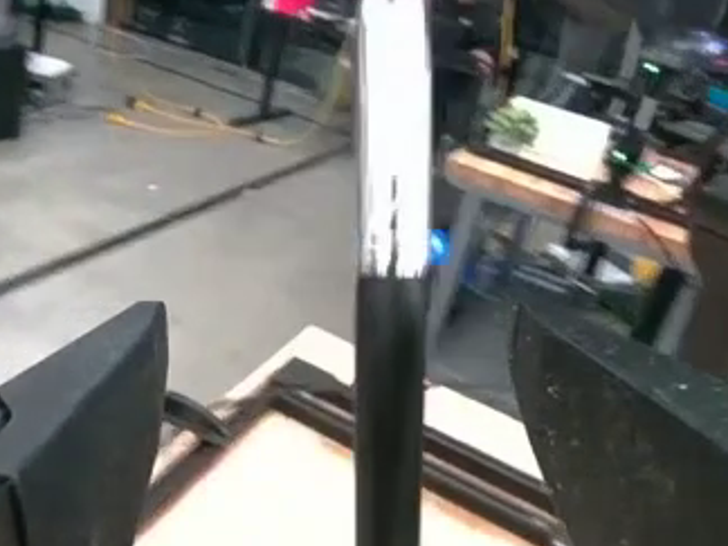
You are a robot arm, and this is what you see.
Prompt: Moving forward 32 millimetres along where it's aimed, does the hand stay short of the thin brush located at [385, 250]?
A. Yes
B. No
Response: B

